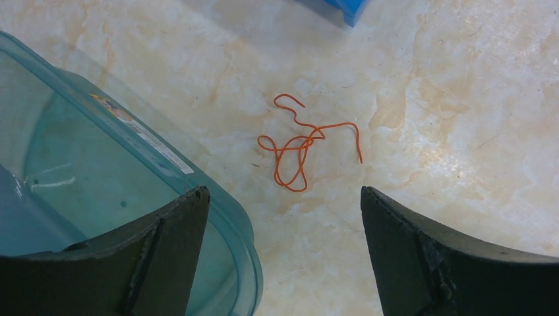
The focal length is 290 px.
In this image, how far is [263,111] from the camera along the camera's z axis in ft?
0.91

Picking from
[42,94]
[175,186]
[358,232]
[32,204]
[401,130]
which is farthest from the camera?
[32,204]

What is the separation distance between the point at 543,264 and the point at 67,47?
16.61 inches

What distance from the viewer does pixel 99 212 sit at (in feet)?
1.14

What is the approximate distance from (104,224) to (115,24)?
23.3 cm

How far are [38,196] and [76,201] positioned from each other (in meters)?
0.06

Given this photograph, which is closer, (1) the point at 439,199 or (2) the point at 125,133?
(2) the point at 125,133

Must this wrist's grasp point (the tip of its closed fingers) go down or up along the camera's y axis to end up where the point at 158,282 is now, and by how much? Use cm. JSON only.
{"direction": "down", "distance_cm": 2.1}

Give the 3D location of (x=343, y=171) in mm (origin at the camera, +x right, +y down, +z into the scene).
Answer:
(55, 13, 268)

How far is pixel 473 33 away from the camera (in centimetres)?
22.6

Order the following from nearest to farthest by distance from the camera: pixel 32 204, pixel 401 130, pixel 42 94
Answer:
pixel 401 130, pixel 42 94, pixel 32 204

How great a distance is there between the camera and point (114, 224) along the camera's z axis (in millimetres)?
343

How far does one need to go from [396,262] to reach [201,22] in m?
0.27

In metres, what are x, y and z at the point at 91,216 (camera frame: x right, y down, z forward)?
(-0.239, 0.073, 0.350)

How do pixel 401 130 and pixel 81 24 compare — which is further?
pixel 81 24

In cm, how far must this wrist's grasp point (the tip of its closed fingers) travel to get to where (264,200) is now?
14.6

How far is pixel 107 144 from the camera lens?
327 mm

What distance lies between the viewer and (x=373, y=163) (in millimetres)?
261

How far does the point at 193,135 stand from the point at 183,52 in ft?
0.28

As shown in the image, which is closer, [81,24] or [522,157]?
[522,157]

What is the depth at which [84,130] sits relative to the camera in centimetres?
33.2

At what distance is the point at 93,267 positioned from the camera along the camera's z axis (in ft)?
0.20

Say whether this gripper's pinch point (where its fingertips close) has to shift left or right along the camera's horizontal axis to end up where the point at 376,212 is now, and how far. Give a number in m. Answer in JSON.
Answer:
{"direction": "right", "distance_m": 0.040}

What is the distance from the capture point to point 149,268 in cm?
8.6

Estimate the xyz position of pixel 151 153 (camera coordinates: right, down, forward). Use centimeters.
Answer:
(-10.7, -0.3, 22.8)

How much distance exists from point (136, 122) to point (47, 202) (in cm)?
19.8

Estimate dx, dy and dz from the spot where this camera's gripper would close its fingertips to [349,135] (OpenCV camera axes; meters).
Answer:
(0.060, -0.040, 0.112)
